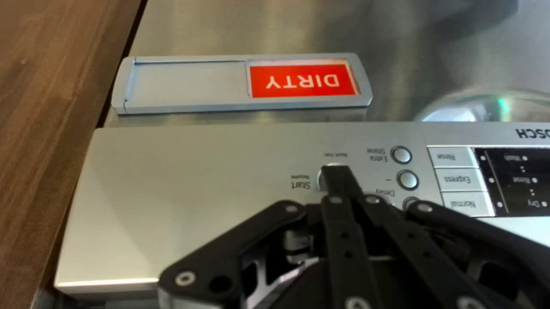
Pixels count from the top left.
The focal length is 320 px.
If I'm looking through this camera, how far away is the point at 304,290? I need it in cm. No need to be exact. 8 cm, roughly.
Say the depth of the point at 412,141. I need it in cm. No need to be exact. Approximately 20 cm.
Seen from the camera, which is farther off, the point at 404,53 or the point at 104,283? I'd go with the point at 404,53.
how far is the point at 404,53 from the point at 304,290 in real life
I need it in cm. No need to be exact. It's about 25 cm.
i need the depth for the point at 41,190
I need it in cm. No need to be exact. It's about 19 cm away.
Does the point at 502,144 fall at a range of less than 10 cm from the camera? no
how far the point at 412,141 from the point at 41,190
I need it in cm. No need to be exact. Roughly 23 cm.
